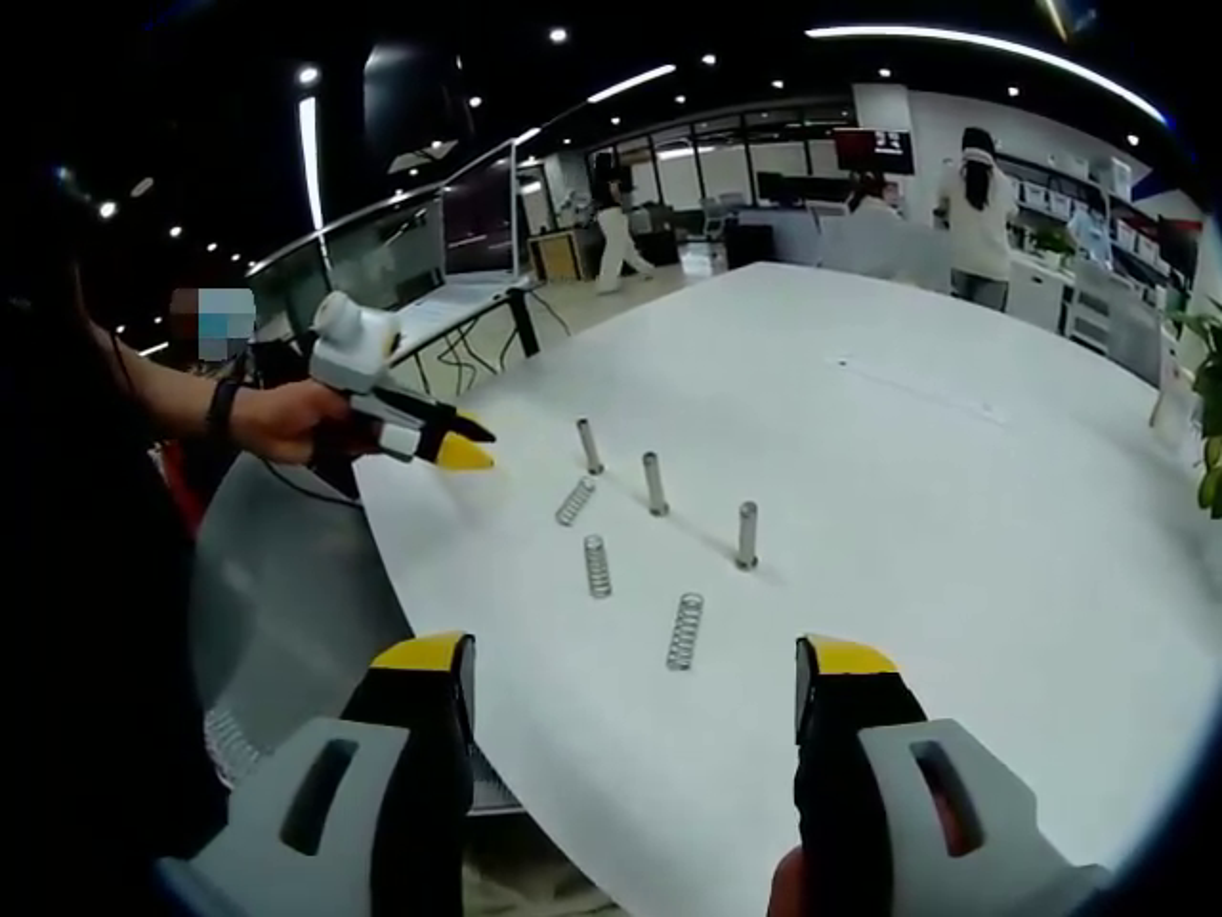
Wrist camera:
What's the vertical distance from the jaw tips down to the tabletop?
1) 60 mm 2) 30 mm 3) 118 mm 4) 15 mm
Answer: 3
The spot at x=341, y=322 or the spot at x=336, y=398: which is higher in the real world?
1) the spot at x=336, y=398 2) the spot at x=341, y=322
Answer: 2
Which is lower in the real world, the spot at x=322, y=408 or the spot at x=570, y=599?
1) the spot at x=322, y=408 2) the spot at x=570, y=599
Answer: 2
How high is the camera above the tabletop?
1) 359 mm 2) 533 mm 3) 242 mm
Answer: 3
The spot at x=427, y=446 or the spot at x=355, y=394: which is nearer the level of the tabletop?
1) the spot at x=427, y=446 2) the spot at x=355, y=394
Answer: 1
